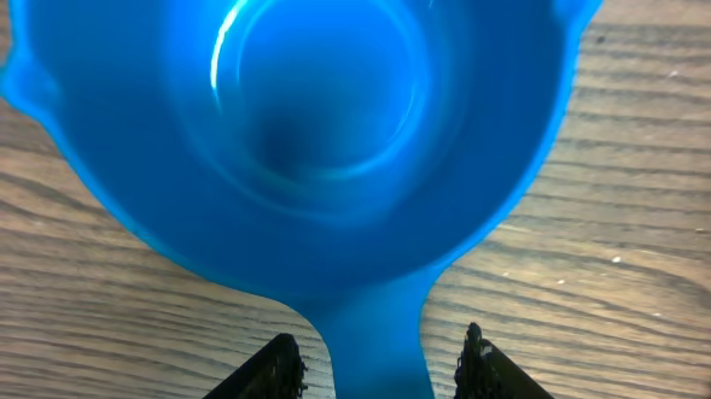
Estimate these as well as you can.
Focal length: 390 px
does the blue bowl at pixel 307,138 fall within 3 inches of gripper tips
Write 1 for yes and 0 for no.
1
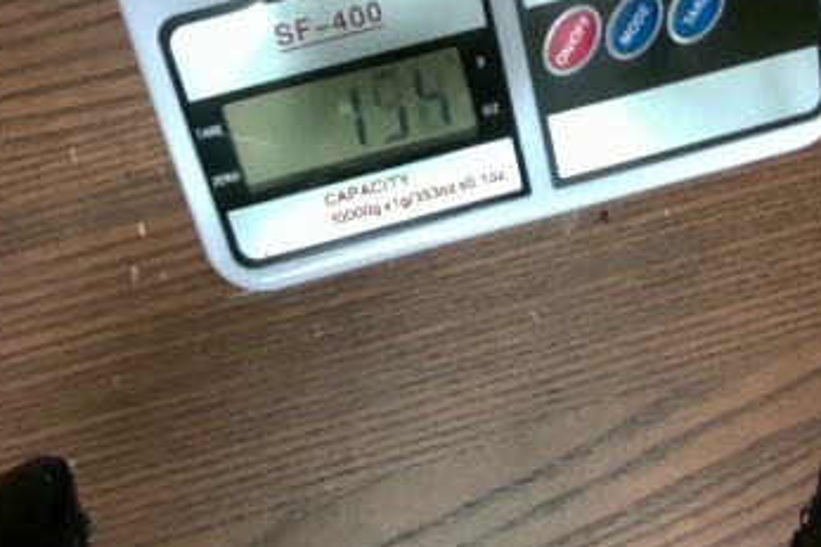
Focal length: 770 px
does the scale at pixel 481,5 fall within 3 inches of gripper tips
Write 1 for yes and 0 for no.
0
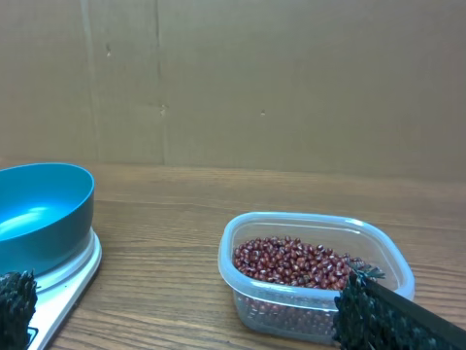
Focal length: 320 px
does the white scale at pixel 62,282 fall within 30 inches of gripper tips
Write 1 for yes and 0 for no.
1
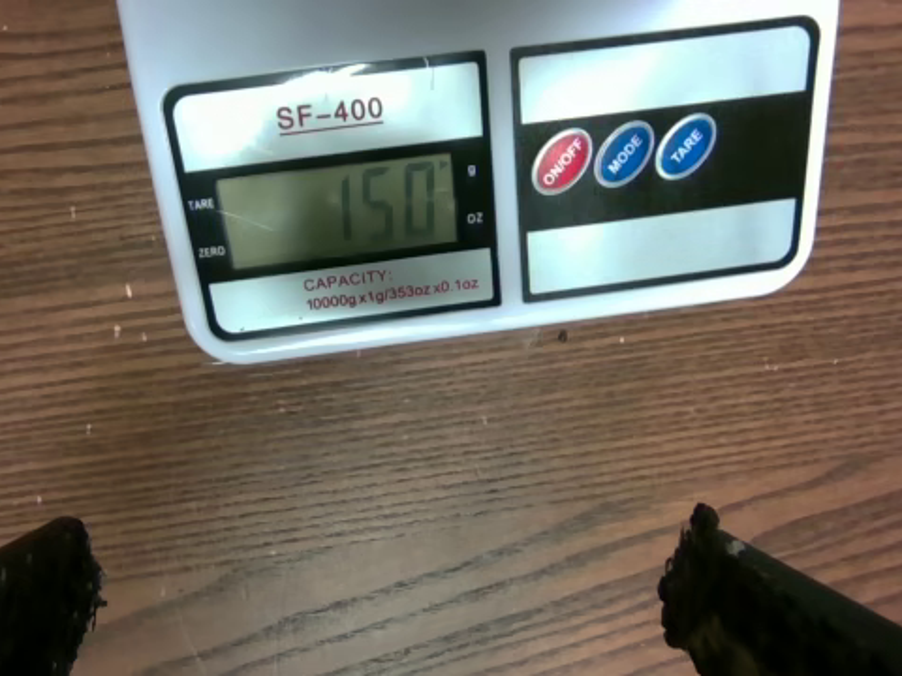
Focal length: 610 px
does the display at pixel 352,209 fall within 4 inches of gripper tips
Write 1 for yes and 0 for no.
1
